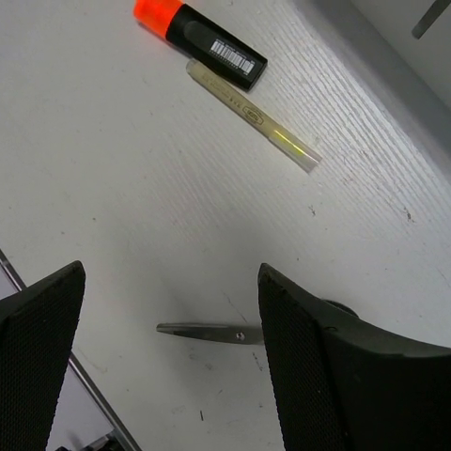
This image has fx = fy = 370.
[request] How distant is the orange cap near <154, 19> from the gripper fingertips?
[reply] around 20.6 centimeters
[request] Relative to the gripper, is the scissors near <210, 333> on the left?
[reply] no
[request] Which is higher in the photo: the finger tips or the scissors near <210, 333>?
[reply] the finger tips
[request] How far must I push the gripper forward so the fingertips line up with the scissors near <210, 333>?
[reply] around 4.2 centimeters
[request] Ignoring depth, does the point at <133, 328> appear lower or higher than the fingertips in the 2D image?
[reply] lower
